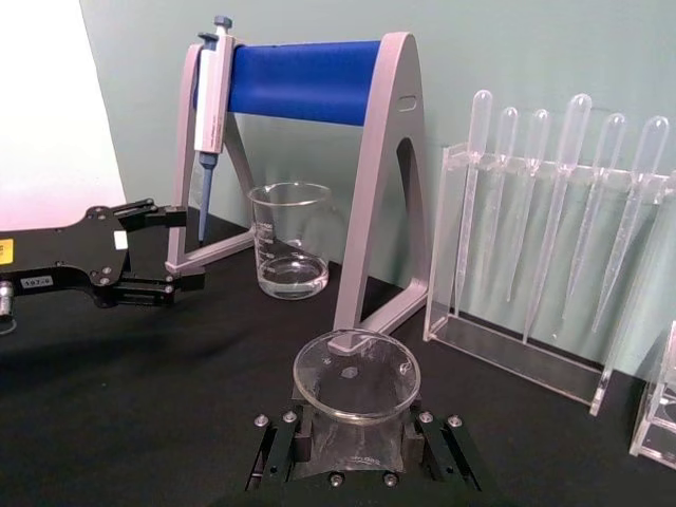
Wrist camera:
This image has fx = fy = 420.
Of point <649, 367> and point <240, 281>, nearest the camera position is point <649, 367>.
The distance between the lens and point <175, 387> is three hundred fifty-one millimetres.
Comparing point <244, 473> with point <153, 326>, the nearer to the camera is point <244, 473>.
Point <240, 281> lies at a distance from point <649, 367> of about four hundred twenty-two millimetres.
